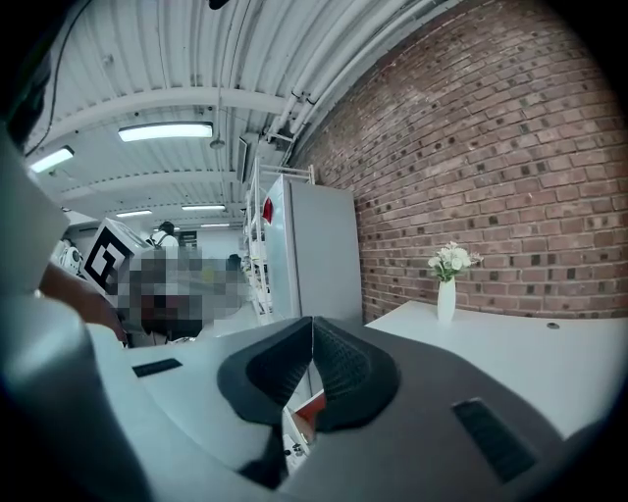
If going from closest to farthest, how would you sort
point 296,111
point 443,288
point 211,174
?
point 443,288, point 296,111, point 211,174

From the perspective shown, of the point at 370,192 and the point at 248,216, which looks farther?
the point at 248,216

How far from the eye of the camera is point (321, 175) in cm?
155.6

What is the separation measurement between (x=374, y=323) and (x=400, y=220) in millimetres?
603

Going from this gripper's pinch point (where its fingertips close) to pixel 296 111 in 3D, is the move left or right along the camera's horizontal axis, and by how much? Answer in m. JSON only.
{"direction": "left", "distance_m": 0.197}

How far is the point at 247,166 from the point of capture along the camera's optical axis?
2371mm

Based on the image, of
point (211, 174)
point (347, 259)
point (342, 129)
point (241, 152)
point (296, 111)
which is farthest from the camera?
point (211, 174)

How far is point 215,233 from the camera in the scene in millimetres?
4068

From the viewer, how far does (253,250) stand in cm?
176.7

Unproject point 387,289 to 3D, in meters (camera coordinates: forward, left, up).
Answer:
(0.930, -0.494, -0.297)

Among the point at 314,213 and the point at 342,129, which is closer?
the point at 314,213

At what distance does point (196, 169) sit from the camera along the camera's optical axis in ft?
8.133

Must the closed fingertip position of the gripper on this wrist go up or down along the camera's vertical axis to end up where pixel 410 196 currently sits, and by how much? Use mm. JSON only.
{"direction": "up", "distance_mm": 336}

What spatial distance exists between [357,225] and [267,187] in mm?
1100

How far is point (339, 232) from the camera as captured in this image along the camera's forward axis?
3.174 feet

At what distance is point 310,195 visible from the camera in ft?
2.839

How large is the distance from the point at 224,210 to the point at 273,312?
4.210 metres

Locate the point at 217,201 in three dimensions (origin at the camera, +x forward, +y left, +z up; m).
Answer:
(4.127, 3.063, 1.409)

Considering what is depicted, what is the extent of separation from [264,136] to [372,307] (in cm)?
252.5

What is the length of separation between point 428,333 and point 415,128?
3.424 ft

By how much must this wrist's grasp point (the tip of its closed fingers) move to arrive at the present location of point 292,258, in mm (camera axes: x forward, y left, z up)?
(678, 107, -13)

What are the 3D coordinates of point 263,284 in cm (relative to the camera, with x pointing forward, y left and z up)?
(122.3, 43.7, -33.5)

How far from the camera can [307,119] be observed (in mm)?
1345

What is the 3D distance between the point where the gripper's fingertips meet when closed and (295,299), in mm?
717

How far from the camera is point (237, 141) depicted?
202.9 cm

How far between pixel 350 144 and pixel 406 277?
113.2 centimetres
